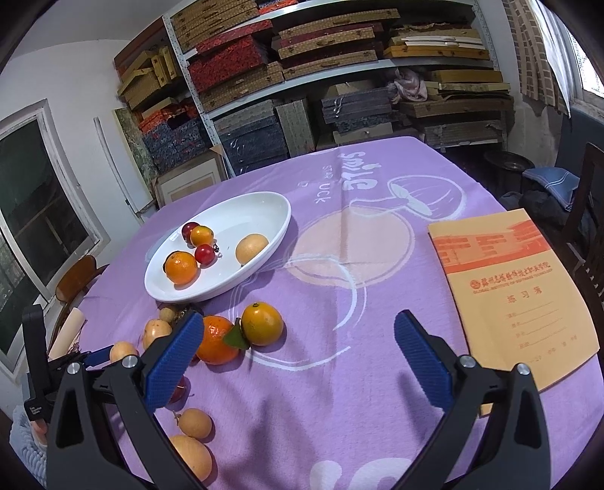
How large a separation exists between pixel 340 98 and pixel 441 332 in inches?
51.25

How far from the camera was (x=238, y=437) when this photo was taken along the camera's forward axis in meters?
0.130

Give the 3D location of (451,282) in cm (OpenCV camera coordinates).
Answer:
(14.0, 3.2, 17.7)

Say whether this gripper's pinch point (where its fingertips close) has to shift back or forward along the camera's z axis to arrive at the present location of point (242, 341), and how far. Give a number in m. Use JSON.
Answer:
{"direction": "forward", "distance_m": 0.052}

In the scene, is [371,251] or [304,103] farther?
[304,103]

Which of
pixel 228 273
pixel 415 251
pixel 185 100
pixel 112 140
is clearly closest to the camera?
pixel 415 251

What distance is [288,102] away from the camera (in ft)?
3.953

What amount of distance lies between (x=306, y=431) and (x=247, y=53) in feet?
4.579

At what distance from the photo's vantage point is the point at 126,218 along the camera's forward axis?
1278 millimetres

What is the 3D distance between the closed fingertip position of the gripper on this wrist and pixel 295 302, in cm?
10.1

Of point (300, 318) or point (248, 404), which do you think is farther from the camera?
point (300, 318)

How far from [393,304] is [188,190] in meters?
1.543

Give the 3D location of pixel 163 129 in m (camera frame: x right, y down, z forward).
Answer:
(-0.989, -0.865, 1.325)

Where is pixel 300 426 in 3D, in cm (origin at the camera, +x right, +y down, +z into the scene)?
(0.1, 12.8, 12.9)

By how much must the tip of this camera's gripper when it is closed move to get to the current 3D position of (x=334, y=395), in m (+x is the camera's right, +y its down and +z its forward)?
(0.025, 0.072, 0.014)

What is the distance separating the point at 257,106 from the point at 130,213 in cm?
112.2

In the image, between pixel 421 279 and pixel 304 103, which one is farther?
pixel 304 103

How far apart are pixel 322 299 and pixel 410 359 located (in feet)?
0.449

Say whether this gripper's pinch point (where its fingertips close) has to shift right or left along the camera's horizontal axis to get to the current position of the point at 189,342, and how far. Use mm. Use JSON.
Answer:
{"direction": "left", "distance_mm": 51}

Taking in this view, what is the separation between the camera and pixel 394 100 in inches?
42.64

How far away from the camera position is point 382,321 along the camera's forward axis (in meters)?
0.181

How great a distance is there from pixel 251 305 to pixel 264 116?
1322mm

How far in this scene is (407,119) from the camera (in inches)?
43.63

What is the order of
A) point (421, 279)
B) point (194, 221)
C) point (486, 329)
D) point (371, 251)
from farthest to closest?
point (194, 221) > point (371, 251) > point (421, 279) > point (486, 329)

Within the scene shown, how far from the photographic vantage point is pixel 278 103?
3.969 ft

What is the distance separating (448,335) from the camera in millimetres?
147

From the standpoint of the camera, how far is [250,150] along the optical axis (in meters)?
1.343
